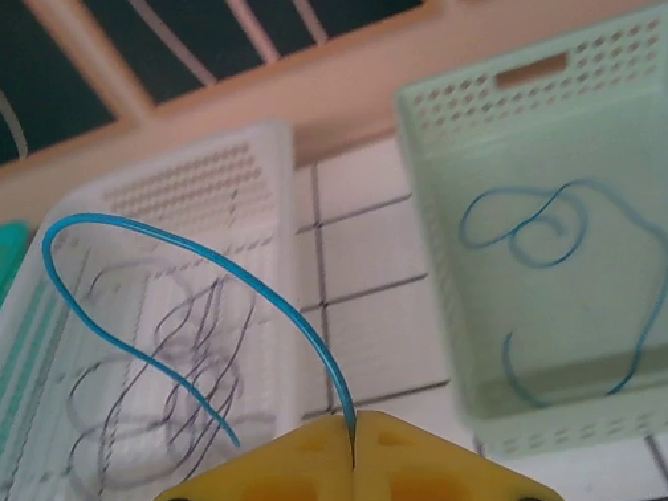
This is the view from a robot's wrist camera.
farther of point <343, 451> and point <172, 165>: point <172, 165>
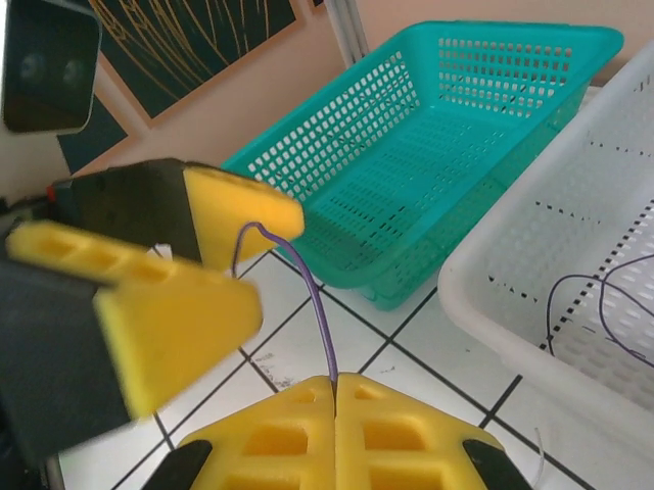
farther of point <333, 191> and point <382, 14>: point <382, 14>
